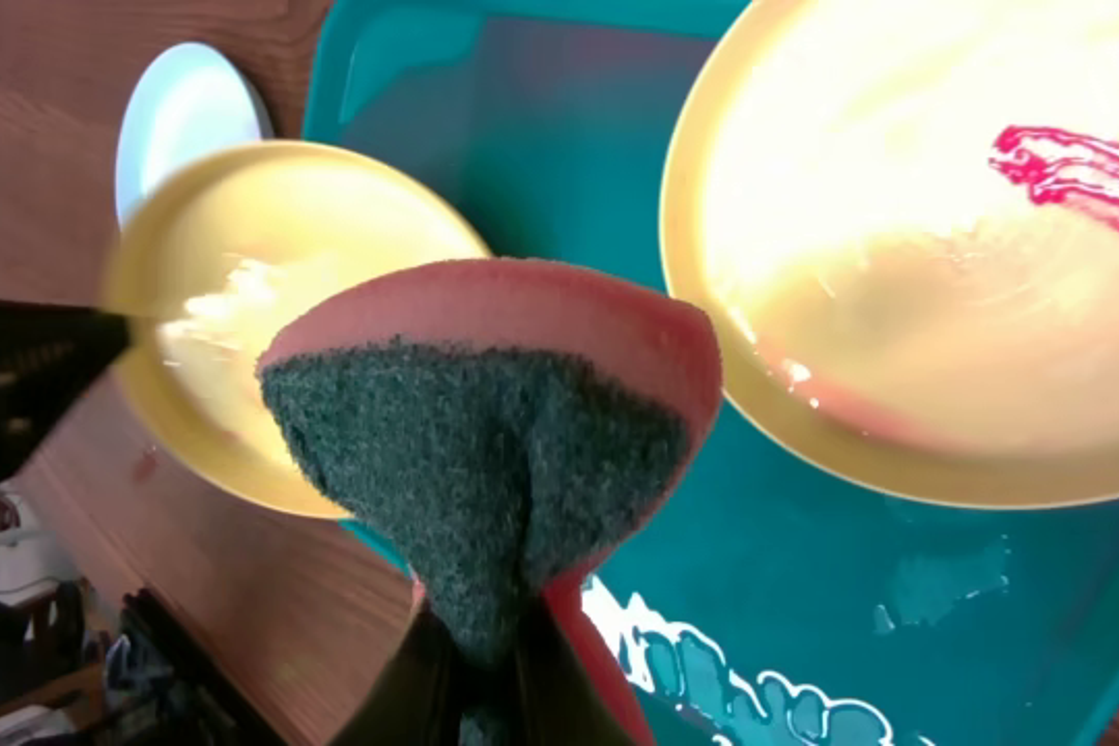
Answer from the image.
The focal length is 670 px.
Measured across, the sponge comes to 4.3 cm.
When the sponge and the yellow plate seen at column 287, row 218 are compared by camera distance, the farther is the yellow plate.
